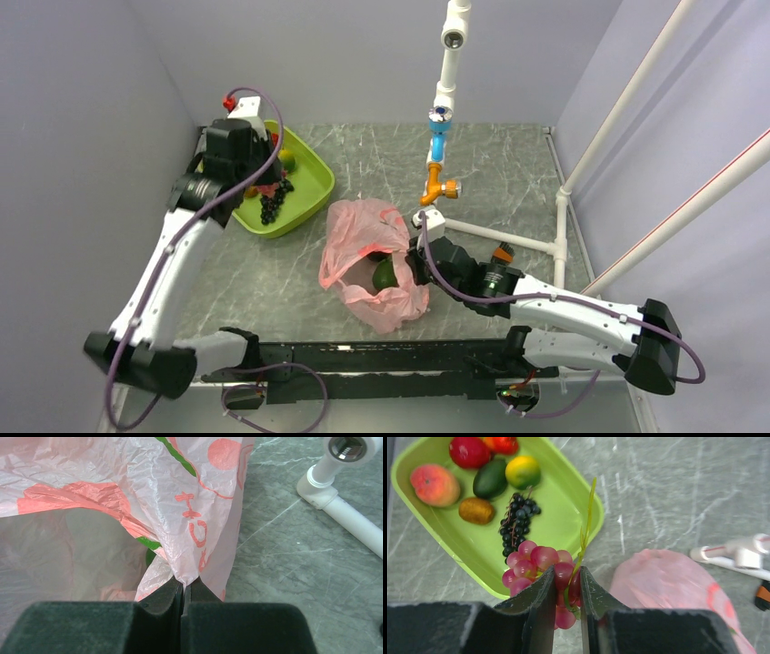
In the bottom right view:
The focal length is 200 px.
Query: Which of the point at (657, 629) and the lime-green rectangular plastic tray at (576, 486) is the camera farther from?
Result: It would be the lime-green rectangular plastic tray at (576, 486).
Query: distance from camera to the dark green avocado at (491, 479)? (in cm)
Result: Around 39.1cm.
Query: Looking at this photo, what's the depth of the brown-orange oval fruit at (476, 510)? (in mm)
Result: 387mm or so.
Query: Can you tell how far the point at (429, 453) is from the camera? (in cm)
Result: About 37.5cm.
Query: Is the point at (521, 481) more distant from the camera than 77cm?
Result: nope
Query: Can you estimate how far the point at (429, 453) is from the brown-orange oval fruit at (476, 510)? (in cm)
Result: About 14.1cm, straight-line.
